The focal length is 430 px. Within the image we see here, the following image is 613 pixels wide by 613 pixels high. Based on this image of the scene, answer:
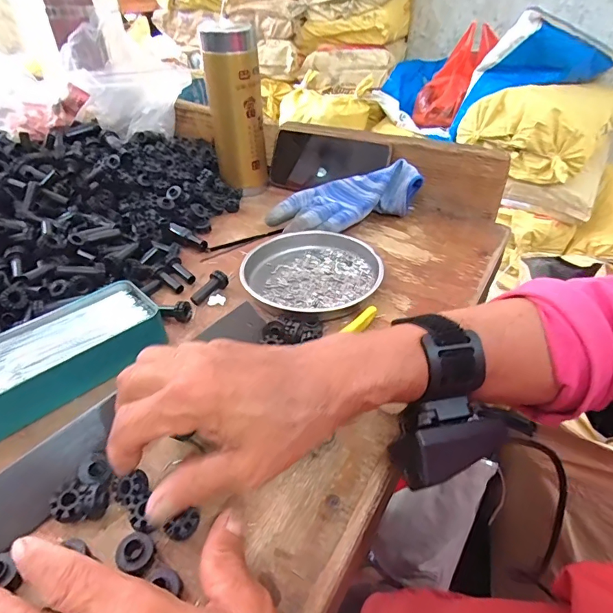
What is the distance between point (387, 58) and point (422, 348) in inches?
70.28

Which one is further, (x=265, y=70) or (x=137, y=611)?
(x=265, y=70)

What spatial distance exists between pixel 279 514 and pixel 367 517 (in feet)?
0.164

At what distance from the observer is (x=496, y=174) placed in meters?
0.474

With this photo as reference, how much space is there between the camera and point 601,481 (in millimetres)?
504

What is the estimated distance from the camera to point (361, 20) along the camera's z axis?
5.268ft

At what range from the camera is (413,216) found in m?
0.516

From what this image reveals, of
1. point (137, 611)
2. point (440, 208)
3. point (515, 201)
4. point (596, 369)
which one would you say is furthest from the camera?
point (515, 201)

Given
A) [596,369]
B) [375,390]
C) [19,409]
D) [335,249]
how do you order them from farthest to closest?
[335,249] > [19,409] > [596,369] > [375,390]

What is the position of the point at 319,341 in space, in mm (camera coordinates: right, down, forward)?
(7, 20, 246)

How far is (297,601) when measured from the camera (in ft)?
0.694

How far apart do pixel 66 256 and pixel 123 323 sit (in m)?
0.093

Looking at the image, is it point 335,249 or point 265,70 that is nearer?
point 335,249

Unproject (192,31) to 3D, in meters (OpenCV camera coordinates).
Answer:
(-0.544, -1.309, 2.045)

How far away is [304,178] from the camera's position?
268.1cm

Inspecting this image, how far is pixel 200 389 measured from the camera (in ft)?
0.666

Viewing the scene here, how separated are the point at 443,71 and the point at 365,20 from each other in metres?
0.347

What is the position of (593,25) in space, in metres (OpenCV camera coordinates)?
(1.071, -1.051, 1.605)

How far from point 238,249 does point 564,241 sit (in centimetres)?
144.8

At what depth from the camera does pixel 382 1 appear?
151.3cm

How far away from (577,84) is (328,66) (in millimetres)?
953

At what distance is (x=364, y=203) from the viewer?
484 millimetres
